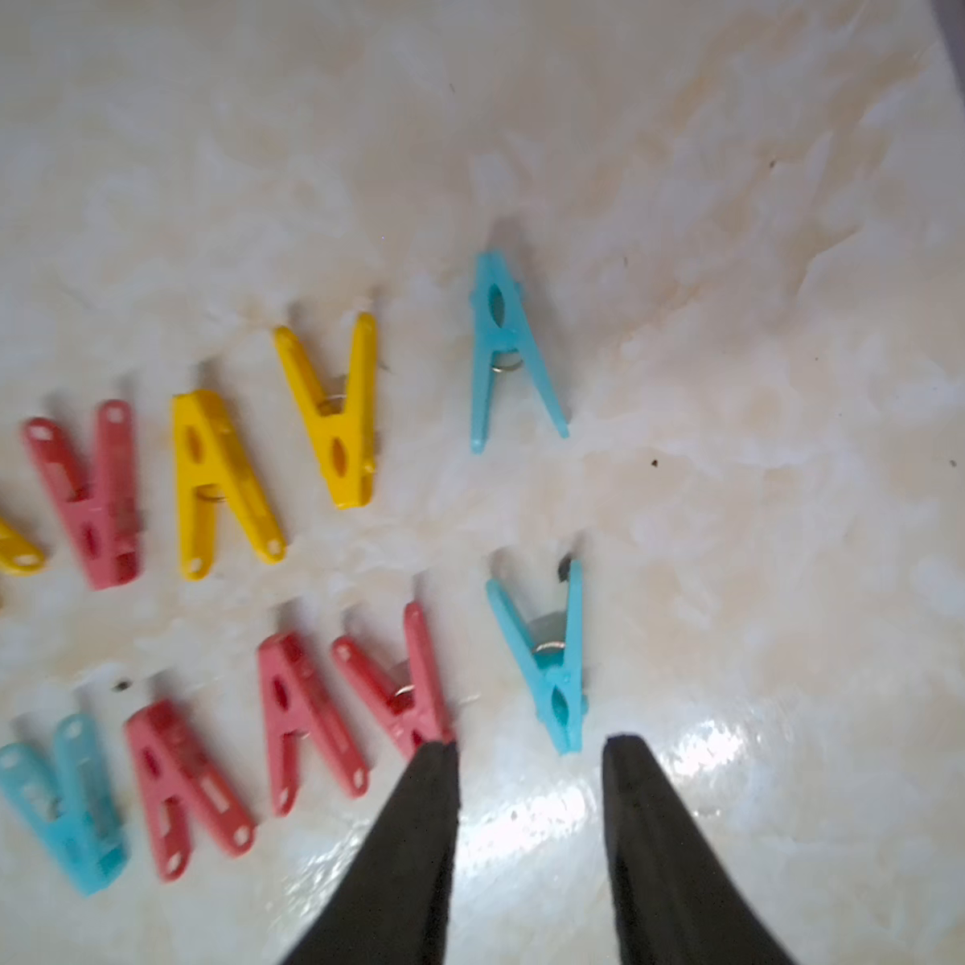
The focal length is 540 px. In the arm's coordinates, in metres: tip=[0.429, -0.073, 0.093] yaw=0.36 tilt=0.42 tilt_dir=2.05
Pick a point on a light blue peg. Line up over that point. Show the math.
Light blue peg: pixel (545, 661)
Going straight down, the gripper lands at: (538, 634)
Error right in the picture ≈ 0.003 m
Error up in the picture ≈ -0.006 m
Picture right, in the arm's axes = (cos(yaw), sin(yaw)) = (cos(0.36), sin(0.36)) = (0.936, 0.352)
Picture up, in the arm's axes = (-sin(yaw), cos(yaw)) = (-0.352, 0.936)
Move = error right × picture right + error up × picture up = 0.003 × (0.936, 0.352) + (-0.006) × (-0.352, 0.936) = (0.005, -0.005) m
New position = tip + move = (0.429, -0.073) + (0.005, -0.005) = (0.434, -0.078) m
Length of the move = √(0.005² + (-0.005)²) = 0.007 m
Already lined up (within 0.02 m)? 0.007 < 0.02, so yes
